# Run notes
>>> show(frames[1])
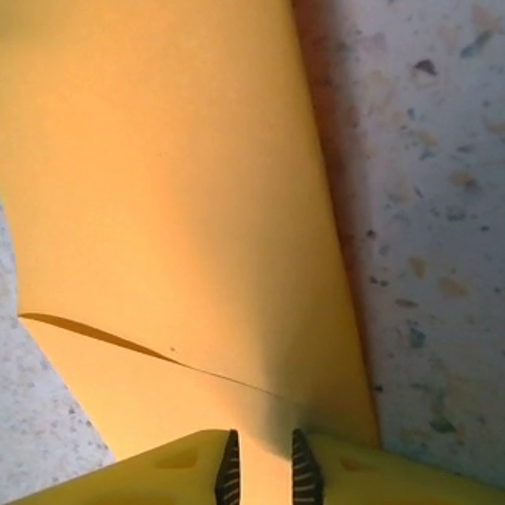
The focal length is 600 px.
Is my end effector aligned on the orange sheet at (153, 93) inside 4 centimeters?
No
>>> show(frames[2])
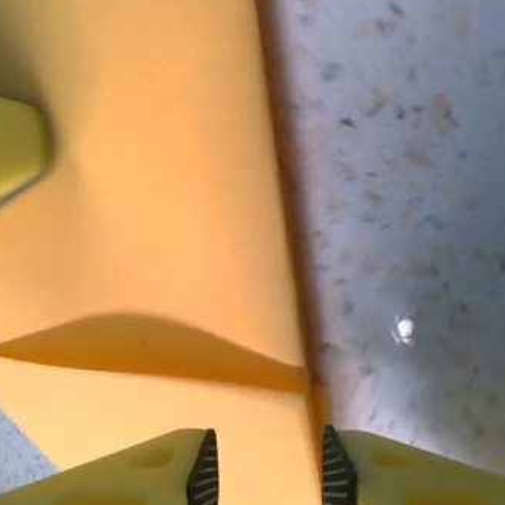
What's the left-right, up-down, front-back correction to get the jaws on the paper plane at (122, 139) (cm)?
3.1 to the left, 3.5 up, 5.3 forward
